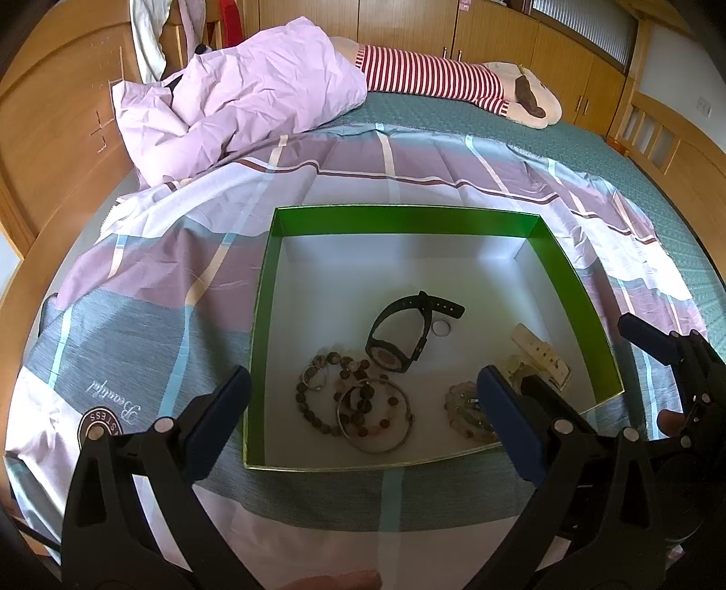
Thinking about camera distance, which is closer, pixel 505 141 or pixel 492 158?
pixel 492 158

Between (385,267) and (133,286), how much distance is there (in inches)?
11.71

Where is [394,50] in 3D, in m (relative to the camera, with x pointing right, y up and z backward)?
(0.111, 0.814, -0.692)

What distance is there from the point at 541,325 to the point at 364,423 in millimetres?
211

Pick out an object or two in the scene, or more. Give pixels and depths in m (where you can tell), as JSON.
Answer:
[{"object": "metal bangle", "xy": [379, 420]}, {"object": "clear bead bracelet", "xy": [465, 409]}, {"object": "shallow green box", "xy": [409, 219], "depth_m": 0.254}, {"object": "black watch", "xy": [399, 336], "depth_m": 0.245}, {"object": "plaid purple-and-grey sheet", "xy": [182, 282], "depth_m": 0.256}, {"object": "cream watch", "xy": [542, 359], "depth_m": 0.173}]

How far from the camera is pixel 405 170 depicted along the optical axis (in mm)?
418

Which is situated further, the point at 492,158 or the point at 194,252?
the point at 492,158

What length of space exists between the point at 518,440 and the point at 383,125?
544 millimetres

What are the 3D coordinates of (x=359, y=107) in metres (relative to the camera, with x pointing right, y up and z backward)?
(-0.009, 0.479, -0.627)

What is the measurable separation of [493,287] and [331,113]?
0.484 metres

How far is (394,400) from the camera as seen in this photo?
0.683 ft

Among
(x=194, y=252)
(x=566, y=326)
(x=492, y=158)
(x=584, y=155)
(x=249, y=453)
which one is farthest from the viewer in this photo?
(x=584, y=155)

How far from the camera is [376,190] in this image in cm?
37.8

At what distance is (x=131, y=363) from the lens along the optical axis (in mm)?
203

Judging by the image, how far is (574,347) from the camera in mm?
208

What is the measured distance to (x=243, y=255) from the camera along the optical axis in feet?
0.961

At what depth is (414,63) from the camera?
68.1 centimetres

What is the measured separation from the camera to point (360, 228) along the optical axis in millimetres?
259
